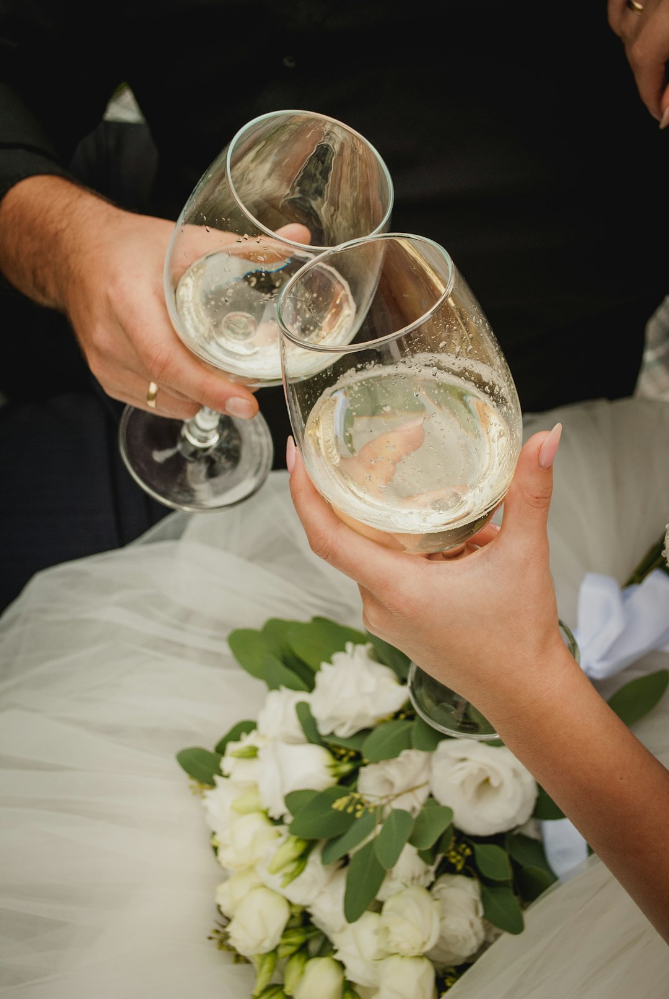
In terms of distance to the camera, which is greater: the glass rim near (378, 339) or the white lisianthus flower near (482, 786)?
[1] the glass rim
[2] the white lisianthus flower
2
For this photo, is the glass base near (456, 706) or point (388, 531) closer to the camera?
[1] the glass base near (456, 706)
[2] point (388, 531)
2
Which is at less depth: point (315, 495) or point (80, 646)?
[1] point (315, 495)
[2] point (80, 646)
1
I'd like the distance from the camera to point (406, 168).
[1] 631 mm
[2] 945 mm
1
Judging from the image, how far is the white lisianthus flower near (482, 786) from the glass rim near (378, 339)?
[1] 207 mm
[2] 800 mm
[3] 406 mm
1
